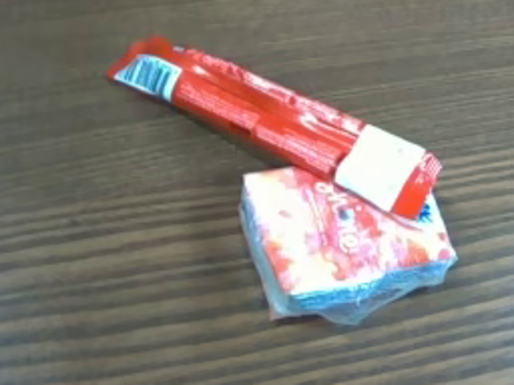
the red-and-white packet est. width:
2.5 centimeters
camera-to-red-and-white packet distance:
25.5 centimeters
